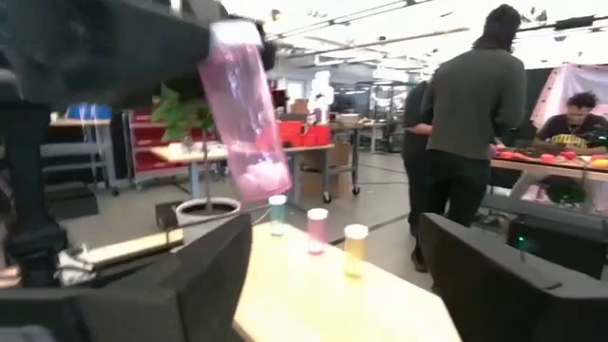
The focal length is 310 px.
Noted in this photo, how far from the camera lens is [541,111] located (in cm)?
334.0

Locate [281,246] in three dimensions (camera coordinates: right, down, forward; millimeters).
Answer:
(-36, 114, 472)

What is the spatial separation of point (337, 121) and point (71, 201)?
10.225ft

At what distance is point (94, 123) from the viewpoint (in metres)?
3.77

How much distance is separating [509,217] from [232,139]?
259.7cm

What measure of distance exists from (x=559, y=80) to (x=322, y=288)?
4079mm

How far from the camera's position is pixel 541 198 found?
239.0cm

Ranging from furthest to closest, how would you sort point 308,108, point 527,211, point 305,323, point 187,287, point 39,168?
point 308,108 → point 527,211 → point 39,168 → point 305,323 → point 187,287

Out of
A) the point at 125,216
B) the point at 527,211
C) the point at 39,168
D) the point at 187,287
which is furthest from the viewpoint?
the point at 125,216

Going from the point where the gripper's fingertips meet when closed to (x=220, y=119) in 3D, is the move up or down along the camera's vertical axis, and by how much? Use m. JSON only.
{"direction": "up", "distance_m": 0.039}

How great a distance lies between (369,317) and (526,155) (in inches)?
105.60

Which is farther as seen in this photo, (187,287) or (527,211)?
(527,211)

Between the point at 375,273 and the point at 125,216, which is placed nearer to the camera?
the point at 375,273

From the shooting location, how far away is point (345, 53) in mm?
5444

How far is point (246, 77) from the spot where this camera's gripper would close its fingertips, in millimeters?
63

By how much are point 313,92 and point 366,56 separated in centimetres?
222.5

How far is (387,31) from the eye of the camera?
16.628 feet

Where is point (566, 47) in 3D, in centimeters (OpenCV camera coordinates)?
(337.5, -162.4, 391.9)

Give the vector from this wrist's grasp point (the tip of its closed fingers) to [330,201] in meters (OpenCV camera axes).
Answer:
(0.307, 0.355, 3.828)

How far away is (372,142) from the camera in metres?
6.54

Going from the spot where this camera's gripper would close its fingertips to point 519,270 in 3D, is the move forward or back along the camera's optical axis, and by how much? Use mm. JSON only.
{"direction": "back", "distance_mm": 45}

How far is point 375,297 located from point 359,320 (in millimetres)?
46

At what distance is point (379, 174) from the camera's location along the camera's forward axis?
519.8cm

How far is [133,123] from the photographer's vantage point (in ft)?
13.19

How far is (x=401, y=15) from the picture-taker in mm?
4897

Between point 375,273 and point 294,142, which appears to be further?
point 294,142

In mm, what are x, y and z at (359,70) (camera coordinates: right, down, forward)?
(990, -1861, 5588)
